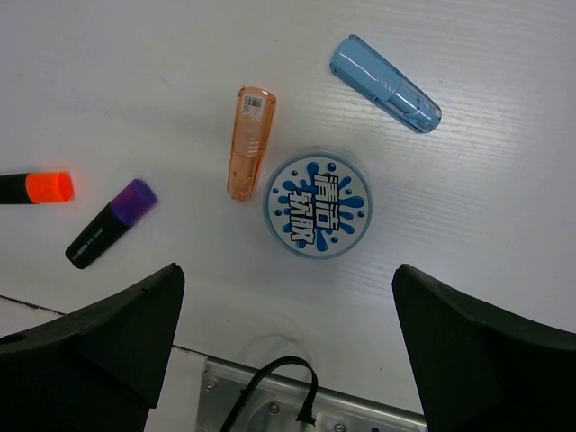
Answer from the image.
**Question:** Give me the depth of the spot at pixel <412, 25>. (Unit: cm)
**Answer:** 23

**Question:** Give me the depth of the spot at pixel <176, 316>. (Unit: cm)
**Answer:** 14

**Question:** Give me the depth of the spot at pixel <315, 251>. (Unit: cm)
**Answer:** 21

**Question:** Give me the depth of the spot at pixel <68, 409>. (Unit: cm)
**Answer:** 7

